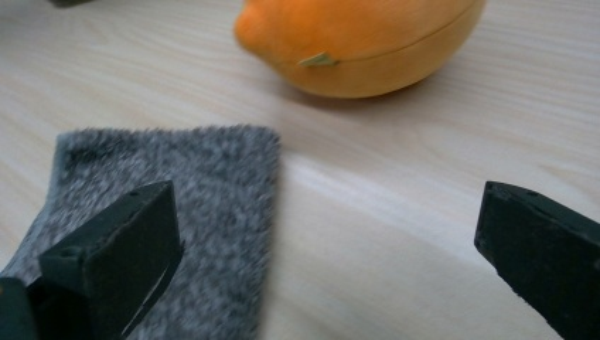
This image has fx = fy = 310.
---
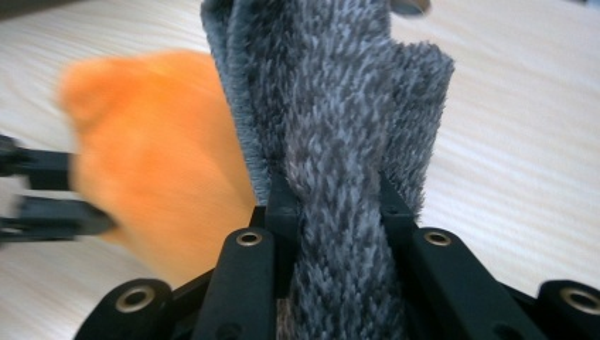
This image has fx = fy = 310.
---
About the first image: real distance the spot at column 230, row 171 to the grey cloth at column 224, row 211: 2.2 centimeters
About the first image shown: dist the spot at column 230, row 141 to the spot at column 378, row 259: 9.9 centimeters
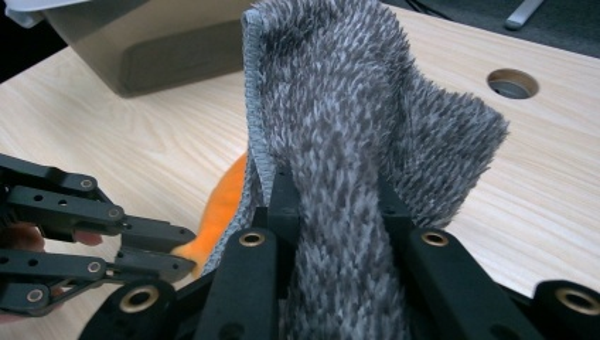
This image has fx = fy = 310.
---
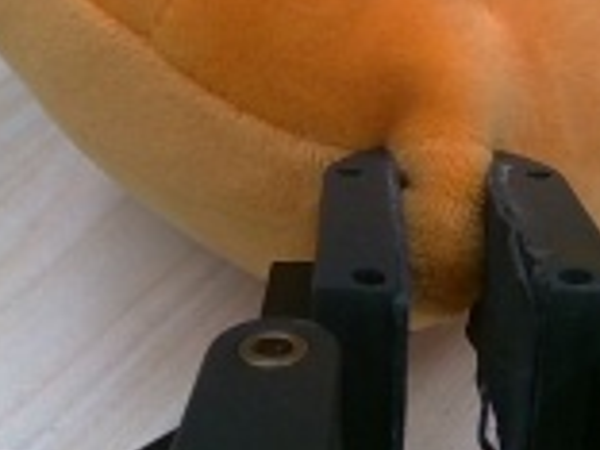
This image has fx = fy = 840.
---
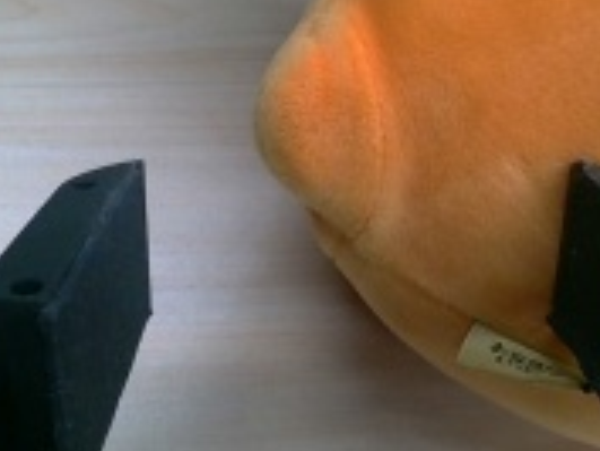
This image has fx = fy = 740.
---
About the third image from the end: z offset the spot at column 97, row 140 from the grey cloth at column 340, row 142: 26.0 centimeters
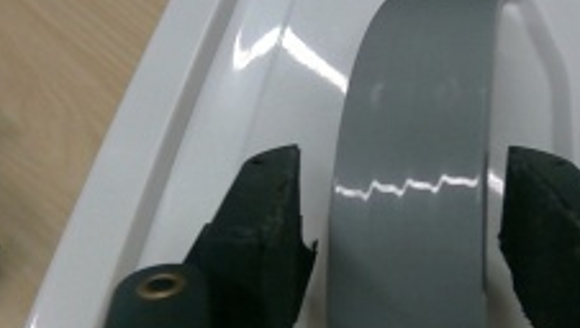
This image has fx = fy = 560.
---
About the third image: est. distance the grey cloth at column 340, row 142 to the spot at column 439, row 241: 3.4 centimeters
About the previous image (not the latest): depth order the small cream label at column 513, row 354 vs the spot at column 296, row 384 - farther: the spot at column 296, row 384
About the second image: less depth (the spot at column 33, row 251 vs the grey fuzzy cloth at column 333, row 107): the grey fuzzy cloth at column 333, row 107
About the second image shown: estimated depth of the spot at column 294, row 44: 8.8 centimeters
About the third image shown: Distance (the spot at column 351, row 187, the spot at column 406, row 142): 4.5 centimeters
